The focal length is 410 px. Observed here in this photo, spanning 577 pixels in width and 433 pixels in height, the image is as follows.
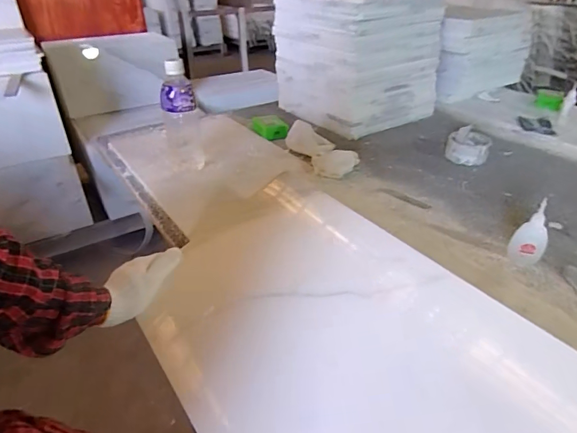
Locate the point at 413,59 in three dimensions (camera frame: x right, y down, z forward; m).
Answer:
(0.310, -0.390, 1.022)

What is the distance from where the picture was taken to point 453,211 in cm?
70.6

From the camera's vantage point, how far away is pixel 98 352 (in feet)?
4.447

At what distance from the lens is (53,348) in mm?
449

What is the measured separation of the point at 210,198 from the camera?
0.712 metres

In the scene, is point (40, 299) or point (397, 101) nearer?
point (40, 299)

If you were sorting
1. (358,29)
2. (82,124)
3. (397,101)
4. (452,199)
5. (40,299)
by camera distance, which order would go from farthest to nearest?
(82,124)
(397,101)
(358,29)
(452,199)
(40,299)

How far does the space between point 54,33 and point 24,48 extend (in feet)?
2.239

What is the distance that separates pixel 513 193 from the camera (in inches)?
29.53

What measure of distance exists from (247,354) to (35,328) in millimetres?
233

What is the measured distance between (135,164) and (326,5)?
1.752 ft

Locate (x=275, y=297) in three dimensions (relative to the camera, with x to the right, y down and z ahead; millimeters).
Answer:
(-16, 97, 496)

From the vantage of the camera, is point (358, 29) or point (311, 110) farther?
point (311, 110)

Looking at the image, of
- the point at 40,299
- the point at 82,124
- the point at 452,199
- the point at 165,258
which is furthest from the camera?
the point at 82,124

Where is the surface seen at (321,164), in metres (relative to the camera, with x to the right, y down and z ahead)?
(0.065, -0.100, 0.802)

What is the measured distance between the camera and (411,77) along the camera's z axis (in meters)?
1.006

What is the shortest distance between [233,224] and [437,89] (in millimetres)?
798

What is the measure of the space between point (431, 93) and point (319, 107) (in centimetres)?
29.2

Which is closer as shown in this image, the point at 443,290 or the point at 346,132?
the point at 443,290

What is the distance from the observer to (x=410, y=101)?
3.406 ft

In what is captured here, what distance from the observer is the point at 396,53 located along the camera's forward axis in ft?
3.249

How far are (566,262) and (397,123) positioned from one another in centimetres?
57.0

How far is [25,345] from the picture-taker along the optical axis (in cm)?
45.0
